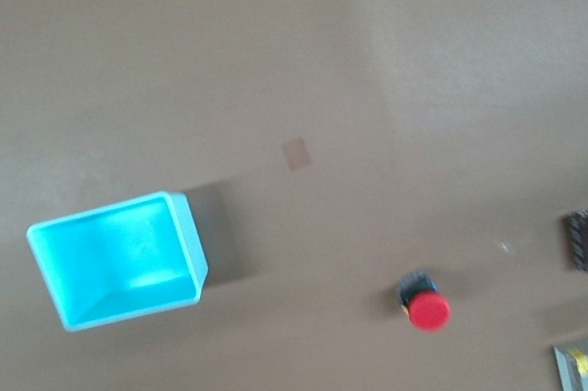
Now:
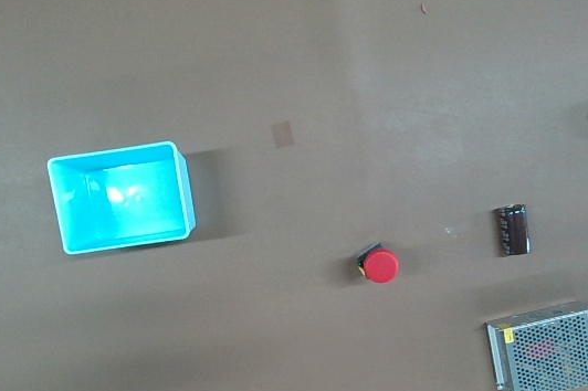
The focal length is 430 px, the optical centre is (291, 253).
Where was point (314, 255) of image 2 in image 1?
[347, 289]
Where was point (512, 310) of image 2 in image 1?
[586, 329]
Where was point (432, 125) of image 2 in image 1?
[481, 121]
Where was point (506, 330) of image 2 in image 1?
[580, 359]
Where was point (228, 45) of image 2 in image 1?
[218, 51]
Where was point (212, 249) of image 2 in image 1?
[231, 293]
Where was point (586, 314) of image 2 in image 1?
out of view
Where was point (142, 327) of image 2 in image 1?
[165, 381]
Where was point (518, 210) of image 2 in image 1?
out of view
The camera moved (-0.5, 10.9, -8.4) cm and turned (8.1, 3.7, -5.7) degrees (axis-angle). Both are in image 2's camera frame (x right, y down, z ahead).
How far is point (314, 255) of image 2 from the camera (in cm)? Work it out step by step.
Same point in image 1: (347, 289)
Lens distortion: small
Without the rotation = (347, 289) rotated by (-8.1, -3.7, 5.7) degrees = (313, 355)
Disparity in y = 355 - 255 = 100 px
Pixels from centre = 355 - 253 = 102 px
Depth = (focal length × move down - pixels from centre × move ahead) / disparity = (430 × 10.9 - 102 × (-8.4)) / 100 = (4687 - (-856.8)) / 100 = 5543.8 / 100 = 55.4 cm
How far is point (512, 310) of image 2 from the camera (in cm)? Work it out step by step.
Same point in image 1: (586, 329)
Lens distortion: small
Without the rotation = (586, 329) rotated by (-8.1, -3.7, 5.7) degrees = (546, 417)
Disparity in y = 417 - 310 = 107 px
Pixels from centre = 417 - 253 = 164 px
Depth = (focal length × move down - pixels from centre × move ahead) / disparity = (430 × 10.9 - 164 × (-8.4)) / 107 = (4687 - (-1377.6)) / 107 = 6064.6 / 107 = 56.7 cm
